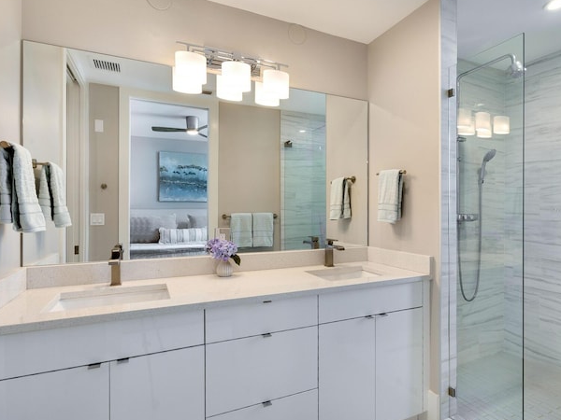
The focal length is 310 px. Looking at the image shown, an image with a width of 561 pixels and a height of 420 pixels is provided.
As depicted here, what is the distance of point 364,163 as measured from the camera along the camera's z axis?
2365 mm

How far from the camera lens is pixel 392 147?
83.9 inches

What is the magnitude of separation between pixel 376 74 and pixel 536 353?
2507 mm

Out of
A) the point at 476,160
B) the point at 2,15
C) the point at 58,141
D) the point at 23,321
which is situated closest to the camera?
the point at 23,321

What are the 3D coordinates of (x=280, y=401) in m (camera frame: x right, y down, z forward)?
(0.00, 0.90, 1.46)

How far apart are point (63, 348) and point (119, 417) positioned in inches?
13.6

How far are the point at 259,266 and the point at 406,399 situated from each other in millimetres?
1151

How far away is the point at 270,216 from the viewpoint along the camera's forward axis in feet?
6.86

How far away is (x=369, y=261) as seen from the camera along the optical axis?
7.62 ft

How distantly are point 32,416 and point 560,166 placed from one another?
3369 mm

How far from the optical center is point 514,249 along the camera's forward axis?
1.91m

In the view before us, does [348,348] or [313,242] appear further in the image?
[313,242]

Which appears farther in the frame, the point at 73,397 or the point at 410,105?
the point at 410,105

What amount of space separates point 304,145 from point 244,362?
4.78ft

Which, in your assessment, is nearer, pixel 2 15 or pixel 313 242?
pixel 2 15

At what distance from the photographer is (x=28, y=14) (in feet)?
5.04

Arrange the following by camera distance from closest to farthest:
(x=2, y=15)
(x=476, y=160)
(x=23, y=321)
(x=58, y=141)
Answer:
(x=23, y=321) → (x=2, y=15) → (x=58, y=141) → (x=476, y=160)

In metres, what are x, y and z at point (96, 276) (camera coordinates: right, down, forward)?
(-0.96, 0.35, 1.64)

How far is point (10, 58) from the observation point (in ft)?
4.61

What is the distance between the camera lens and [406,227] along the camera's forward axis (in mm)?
2021

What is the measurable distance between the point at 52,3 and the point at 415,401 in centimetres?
290

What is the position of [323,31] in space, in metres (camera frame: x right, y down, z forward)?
(0.30, -1.27, 2.20)

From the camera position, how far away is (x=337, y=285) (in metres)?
1.60
